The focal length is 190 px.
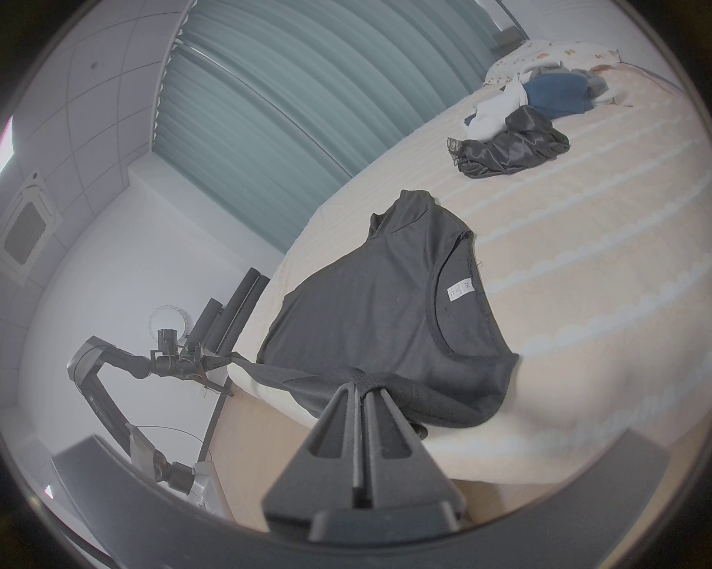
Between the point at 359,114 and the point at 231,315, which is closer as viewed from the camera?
the point at 359,114

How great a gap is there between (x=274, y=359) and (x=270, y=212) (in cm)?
214.9

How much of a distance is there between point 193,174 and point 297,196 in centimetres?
155.0

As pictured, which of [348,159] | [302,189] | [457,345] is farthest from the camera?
[302,189]

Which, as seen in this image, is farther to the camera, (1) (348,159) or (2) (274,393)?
(1) (348,159)

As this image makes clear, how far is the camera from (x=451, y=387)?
0.156 metres

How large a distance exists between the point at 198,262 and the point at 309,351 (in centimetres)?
252.8

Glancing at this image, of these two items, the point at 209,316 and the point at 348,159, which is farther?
the point at 209,316

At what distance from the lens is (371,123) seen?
1195mm

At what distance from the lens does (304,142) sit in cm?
140.1

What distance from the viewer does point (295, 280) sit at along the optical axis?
0.755 metres

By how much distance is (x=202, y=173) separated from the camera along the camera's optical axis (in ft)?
5.796

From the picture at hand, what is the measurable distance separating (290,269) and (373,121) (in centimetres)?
126.3

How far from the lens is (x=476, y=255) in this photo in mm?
222

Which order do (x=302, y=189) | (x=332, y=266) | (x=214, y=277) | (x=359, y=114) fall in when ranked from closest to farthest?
(x=332, y=266) < (x=359, y=114) < (x=302, y=189) < (x=214, y=277)

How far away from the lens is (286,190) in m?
1.837

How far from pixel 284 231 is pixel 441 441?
255.0cm

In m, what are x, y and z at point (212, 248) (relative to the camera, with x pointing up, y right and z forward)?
(0.460, -1.834, 2.095)

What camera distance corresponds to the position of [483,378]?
138mm

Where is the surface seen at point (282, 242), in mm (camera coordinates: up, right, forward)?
(578, -1016, 2525)

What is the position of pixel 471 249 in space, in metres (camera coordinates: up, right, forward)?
(0.045, 0.153, 0.228)

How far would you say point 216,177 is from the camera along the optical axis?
181.2 centimetres

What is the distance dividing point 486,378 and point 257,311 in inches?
39.91
